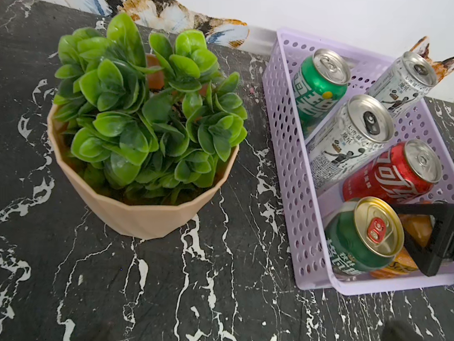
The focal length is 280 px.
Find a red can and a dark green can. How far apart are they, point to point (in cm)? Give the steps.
Red can: pixel (403, 174), depth ≈ 31.9 cm
Dark green can: pixel (364, 231), depth ≈ 25.0 cm
Gap in the image plane ≈ 8.7 cm
Depth gap = 31.9 − 25.0 = 6.9 cm
Total distance = √(gap in the image plane² + depth gap²) = √(8.7² + 6.9²) = 11.1 cm
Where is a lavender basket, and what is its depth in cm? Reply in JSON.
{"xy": [308, 209], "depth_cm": 30.0}
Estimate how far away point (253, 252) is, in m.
0.327
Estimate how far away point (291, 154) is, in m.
0.347
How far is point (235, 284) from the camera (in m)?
0.304
